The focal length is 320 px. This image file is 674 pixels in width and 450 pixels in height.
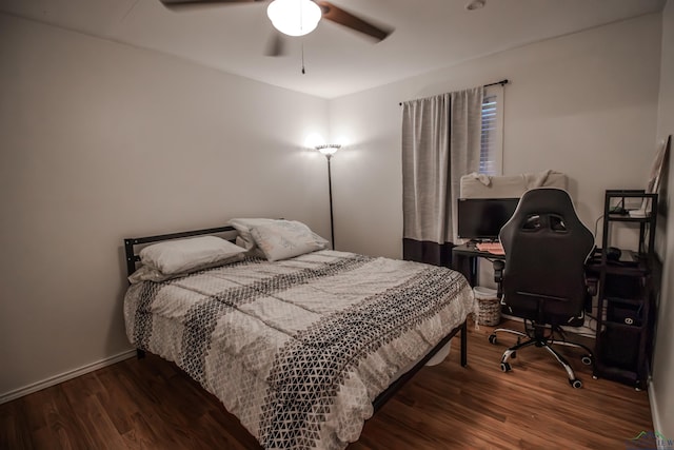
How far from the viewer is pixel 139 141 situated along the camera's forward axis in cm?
263

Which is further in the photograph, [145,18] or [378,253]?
[378,253]

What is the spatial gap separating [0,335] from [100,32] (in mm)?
2179

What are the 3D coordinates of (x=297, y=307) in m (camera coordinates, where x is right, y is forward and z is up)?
(-0.21, 1.73, -0.44)

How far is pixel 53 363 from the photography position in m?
2.30

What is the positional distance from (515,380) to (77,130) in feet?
11.7

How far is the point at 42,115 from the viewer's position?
219 cm

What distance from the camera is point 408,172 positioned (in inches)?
143

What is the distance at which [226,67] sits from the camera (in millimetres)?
3078

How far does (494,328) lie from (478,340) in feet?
1.12

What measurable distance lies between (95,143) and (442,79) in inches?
124

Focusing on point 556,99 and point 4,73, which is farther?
point 556,99

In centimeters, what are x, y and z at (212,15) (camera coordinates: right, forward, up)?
(-83, 213, 139)

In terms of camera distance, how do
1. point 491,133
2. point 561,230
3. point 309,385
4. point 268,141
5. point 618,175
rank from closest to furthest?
point 309,385, point 561,230, point 618,175, point 491,133, point 268,141

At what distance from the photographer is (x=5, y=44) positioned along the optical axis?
2039 mm

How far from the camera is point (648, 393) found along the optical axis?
1.97 metres

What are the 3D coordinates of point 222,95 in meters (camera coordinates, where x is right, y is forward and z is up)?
(-1.13, 3.17, 1.28)

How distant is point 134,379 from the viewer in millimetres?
2332

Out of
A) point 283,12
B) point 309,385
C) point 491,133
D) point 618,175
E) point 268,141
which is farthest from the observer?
point 268,141

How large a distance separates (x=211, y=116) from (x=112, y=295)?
5.88 ft

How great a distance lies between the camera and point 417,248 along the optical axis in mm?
3627

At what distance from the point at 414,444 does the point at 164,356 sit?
5.14ft

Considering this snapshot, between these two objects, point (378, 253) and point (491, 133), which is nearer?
point (491, 133)
